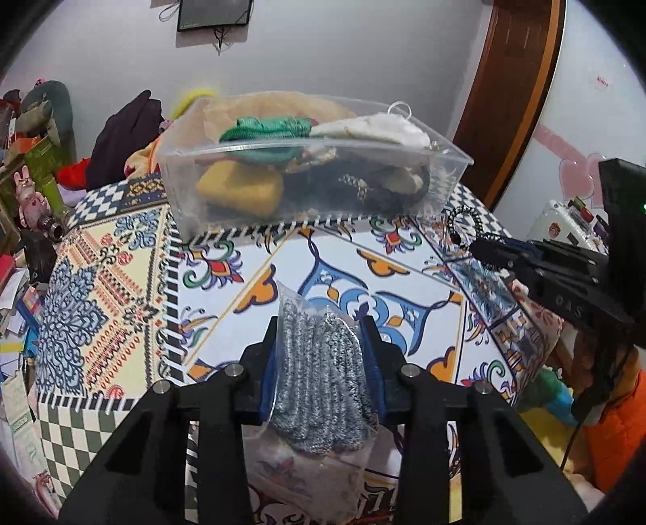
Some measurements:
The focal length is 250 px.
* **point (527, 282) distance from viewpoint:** 12 cm
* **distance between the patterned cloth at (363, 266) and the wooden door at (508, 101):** 223 cm
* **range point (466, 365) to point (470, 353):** 1 cm
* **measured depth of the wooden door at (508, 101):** 126 cm
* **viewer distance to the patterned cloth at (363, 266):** 18 cm
